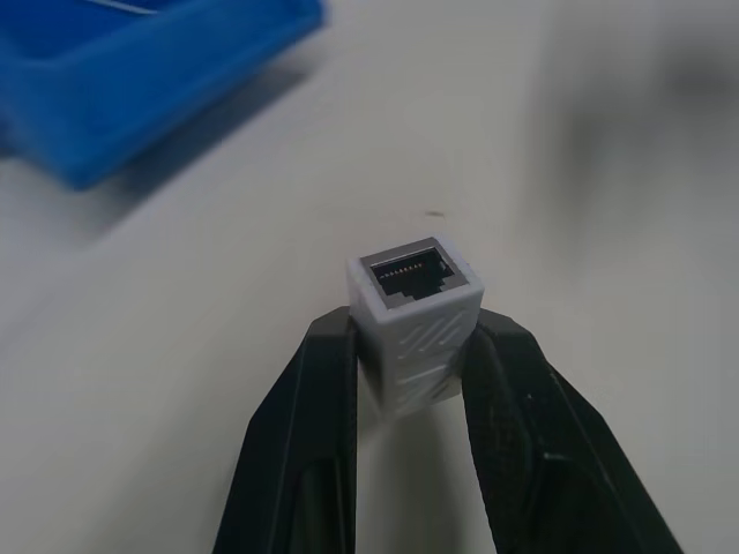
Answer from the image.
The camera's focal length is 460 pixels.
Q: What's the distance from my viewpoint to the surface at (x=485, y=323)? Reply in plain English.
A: Maybe 9cm.
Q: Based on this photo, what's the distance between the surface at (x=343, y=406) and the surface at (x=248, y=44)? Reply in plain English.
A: Looks like 14cm.
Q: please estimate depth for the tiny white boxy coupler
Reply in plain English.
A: Approximately 8cm.
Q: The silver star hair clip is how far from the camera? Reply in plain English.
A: I can't see the silver star hair clip here.
